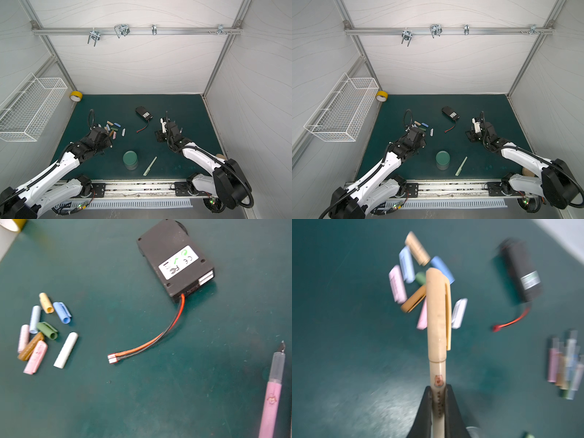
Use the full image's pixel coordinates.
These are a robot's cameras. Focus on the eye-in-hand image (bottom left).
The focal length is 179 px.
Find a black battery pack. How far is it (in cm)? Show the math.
Location: (176, 259)
Endpoints: (155, 272), (194, 243)
Size in the image = √((194 − 155)² + (272 − 243)²) = 49 px
Actual size ≈ 6.6 cm
Depth = focal length × actual size / size in the image = 179 × 6.6 / 49 = 24.1 cm
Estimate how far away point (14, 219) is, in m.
0.529
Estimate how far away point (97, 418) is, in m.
0.239
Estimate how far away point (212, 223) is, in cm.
29.3
